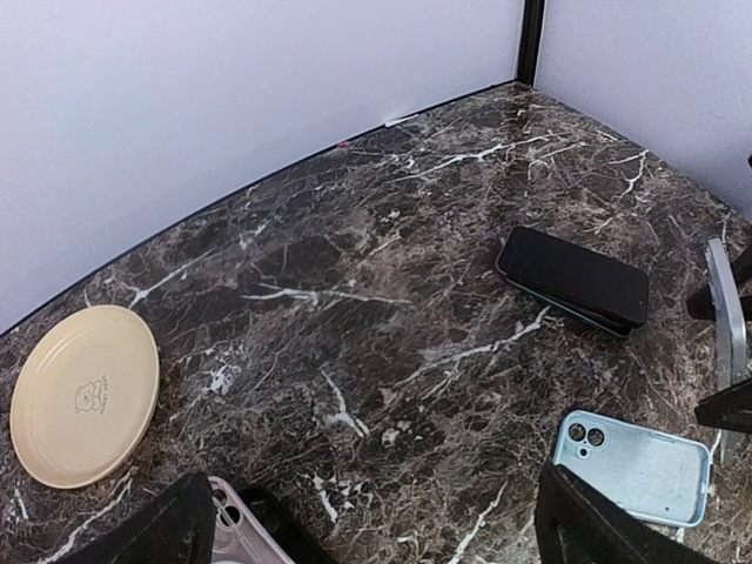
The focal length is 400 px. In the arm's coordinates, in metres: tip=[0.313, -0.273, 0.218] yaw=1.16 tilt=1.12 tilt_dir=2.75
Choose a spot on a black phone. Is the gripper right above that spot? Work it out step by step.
Black phone: pixel (299, 545)
Where the gripper would land: (387, 544)
Offset right in the picture ≈ -0.064 m
Offset up in the picture ≈ -0.003 m
Picture right, in the arm's axes = (cos(yaw), sin(yaw)) = (cos(1.16), sin(1.16)) = (0.399, 0.917)
Picture up, in the arm's axes = (-sin(yaw), cos(yaw)) = (-0.917, 0.399)
Move = offset right · picture right + offset up · picture up = -0.064 · (0.399, 0.917) + (-0.003) · (-0.917, 0.399) = (-0.023, -0.060) m
Goal = tip + move = (0.313, -0.273) + (-0.023, -0.060) = (0.290, -0.333) m
Length of the move = √((-0.023)² + (-0.060)²) = 0.064 m
Lined up (within 0.02 m)? 0.064 ≥ 0.02, so no
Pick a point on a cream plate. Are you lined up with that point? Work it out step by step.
Cream plate: pixel (87, 387)
Where the gripper would land: (387, 544)
Offset right in the picture ≈ -0.301 m
Offset up in the picture ≈ 0.118 m
Picture right, in the arm's axes = (cos(yaw), sin(yaw)) = (cos(1.16), sin(1.16)) = (0.399, 0.917)
Picture up, in the arm's axes = (-sin(yaw), cos(yaw)) = (-0.917, 0.399)
Move = offset right · picture right + offset up · picture up = -0.301 · (0.399, 0.917) + 0.118 · (-0.917, 0.399) = (-0.228, -0.229) m
Goal = tip + move = (0.313, -0.273) + (-0.228, -0.229) = (0.085, -0.502) m
Length of the move = √((-0.228)² + (-0.229)²) = 0.323 m
Lined up (within 0.02 m)? 0.323 ≥ 0.02, so no
